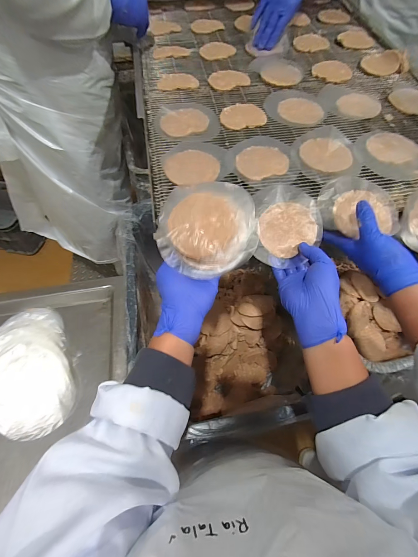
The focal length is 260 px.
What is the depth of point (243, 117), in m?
0.488
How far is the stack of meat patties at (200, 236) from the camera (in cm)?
35.6
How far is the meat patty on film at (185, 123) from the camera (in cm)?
48.4
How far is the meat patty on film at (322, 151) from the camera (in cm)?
43.9
